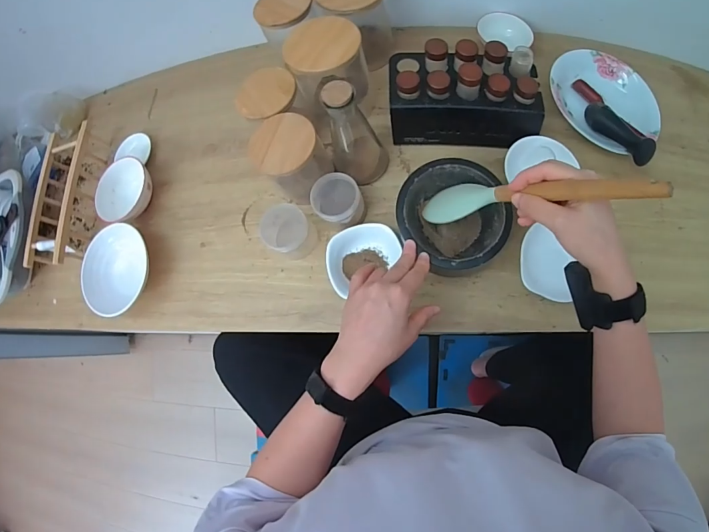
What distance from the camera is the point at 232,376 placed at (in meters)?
0.680

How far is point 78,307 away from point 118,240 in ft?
0.609

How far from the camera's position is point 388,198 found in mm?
587

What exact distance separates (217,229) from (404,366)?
659mm

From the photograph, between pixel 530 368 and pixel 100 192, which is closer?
pixel 100 192

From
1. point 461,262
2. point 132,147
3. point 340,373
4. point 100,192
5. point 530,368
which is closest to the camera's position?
point 340,373

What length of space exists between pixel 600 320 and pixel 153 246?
2.140ft

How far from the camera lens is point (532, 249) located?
511 mm

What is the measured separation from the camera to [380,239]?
1.819ft

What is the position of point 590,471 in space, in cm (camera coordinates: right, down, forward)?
(23.6, 19.5, 31.8)

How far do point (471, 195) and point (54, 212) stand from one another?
2.571 ft

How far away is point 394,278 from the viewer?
16.61 inches

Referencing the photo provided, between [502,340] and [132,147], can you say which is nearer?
[132,147]

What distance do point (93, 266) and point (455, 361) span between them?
0.908m

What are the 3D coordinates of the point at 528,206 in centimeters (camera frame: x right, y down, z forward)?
(15.4, -5.6, 34.1)

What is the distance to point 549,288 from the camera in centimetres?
50.8

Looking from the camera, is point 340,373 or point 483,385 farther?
point 483,385

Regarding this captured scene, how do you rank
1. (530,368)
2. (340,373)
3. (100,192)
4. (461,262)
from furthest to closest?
(530,368)
(100,192)
(461,262)
(340,373)

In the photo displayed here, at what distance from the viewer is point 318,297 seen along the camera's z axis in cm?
57.3

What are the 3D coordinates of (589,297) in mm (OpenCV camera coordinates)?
(226, 24, 348)

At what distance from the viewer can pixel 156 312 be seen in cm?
61.9

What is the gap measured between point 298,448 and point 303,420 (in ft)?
0.099

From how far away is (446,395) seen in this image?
3.508ft
